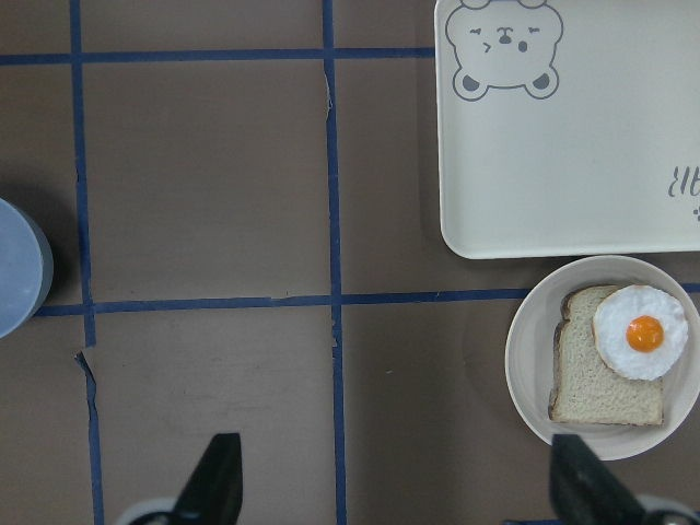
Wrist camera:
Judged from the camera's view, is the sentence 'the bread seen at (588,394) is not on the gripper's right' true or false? False
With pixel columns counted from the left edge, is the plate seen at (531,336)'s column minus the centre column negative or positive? Positive
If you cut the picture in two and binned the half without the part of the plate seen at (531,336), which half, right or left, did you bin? Left
